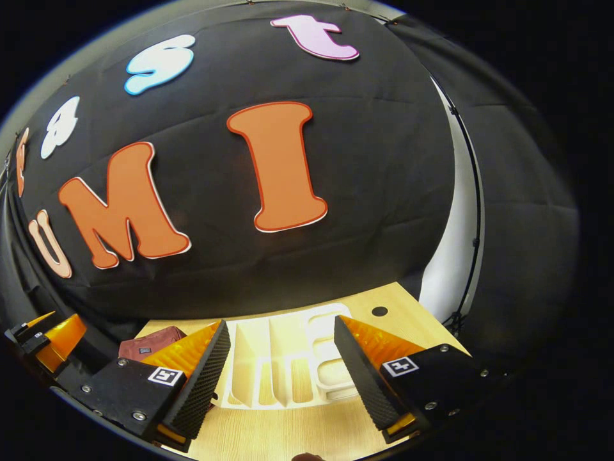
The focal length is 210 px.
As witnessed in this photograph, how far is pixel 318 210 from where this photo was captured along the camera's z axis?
469mm

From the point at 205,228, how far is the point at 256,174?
0.180 m

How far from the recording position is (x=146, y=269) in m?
0.429

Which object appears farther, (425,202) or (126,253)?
(425,202)

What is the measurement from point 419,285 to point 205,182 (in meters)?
0.849

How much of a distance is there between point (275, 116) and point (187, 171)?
0.713 ft

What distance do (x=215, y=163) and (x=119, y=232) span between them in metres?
0.313

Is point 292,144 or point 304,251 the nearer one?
point 292,144

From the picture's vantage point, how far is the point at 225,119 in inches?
12.65

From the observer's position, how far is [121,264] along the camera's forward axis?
0.392m

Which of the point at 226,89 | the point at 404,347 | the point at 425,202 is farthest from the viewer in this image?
the point at 425,202

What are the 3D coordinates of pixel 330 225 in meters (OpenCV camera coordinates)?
(0.058, -0.013, 0.502)

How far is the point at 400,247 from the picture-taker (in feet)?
1.976

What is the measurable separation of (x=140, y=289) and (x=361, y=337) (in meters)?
0.650

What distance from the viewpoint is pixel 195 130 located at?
1.034ft

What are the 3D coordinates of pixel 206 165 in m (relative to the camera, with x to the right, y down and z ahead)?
(-0.195, -0.151, 0.358)

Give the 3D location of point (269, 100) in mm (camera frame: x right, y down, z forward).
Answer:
(-59, -287, 323)

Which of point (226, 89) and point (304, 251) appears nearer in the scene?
point (226, 89)

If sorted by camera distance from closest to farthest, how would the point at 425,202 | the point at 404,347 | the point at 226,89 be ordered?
the point at 404,347, the point at 226,89, the point at 425,202

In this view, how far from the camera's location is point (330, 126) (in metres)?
0.377

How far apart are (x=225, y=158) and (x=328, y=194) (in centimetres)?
23.8

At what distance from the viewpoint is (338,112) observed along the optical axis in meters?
0.365

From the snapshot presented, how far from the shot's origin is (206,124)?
315mm
